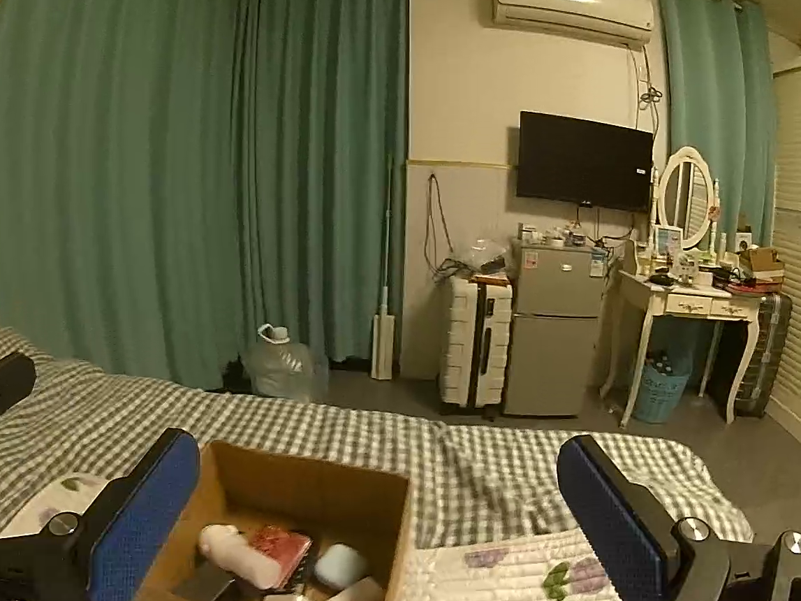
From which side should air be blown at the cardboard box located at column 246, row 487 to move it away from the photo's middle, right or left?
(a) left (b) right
(b) right
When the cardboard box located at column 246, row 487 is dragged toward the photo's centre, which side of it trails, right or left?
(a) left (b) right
(a) left
